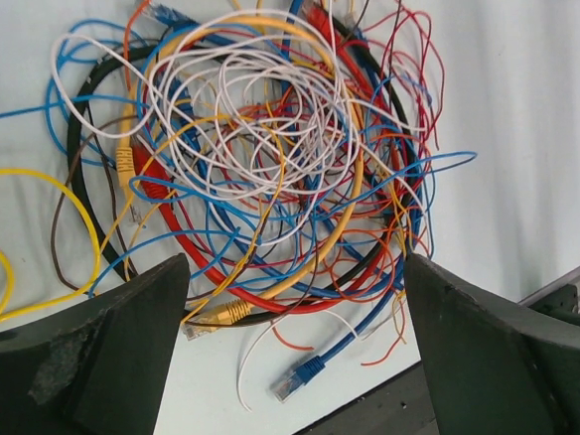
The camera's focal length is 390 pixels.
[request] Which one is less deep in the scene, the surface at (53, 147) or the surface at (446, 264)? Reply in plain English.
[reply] The surface at (53, 147) and the surface at (446, 264) differ in depth, and the closer of them is the surface at (53, 147).
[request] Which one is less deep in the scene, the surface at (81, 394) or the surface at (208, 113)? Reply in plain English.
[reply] The surface at (81, 394) and the surface at (208, 113) differ in depth, and the closer of them is the surface at (81, 394).
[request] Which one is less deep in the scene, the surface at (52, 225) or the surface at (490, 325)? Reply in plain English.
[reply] The surface at (52, 225) and the surface at (490, 325) differ in depth, and the closer of them is the surface at (490, 325).
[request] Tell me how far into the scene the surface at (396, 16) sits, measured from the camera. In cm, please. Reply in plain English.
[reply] In camera coordinates, the surface at (396, 16) has a depth of 34.4 cm.
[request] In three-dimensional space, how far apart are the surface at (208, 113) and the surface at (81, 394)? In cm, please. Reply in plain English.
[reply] A straight line from the surface at (208, 113) to the surface at (81, 394) would be 20.7 cm long.
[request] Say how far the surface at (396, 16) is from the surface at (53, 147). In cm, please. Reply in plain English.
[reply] The surface at (53, 147) lies at a distance from the surface at (396, 16) of about 29.7 cm.
